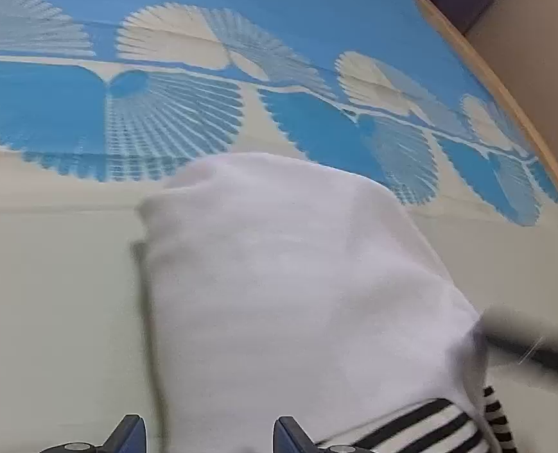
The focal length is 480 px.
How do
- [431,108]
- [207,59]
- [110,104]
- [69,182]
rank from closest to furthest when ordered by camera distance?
[69,182]
[110,104]
[207,59]
[431,108]

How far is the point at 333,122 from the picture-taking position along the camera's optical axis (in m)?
0.56

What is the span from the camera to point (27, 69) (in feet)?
1.26

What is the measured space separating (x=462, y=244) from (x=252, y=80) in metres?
0.31

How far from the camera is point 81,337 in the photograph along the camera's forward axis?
26.8 cm

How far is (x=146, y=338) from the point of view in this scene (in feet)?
0.95

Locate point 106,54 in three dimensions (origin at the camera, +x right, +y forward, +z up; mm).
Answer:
(-168, 444, 183)

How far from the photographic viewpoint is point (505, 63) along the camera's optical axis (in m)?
1.24

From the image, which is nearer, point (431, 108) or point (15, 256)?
point (15, 256)

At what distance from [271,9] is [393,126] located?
0.26m

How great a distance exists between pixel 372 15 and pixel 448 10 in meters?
0.51

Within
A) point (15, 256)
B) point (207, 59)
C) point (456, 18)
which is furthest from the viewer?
point (456, 18)

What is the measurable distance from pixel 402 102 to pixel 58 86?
0.49 meters

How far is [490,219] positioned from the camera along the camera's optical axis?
0.63 m

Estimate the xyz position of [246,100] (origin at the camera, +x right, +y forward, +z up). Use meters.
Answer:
(-0.031, 0.500, 0.137)

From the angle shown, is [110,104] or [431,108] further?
[431,108]

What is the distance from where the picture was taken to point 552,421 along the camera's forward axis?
46.2 cm

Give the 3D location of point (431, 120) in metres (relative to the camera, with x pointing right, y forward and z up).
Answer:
(0.242, 0.716, 0.174)

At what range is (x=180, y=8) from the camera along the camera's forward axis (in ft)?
1.87

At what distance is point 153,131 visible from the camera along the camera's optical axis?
405mm

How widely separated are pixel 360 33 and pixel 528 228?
17.01 inches

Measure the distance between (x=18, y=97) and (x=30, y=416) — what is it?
0.898 ft

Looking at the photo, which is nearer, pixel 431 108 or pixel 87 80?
pixel 87 80
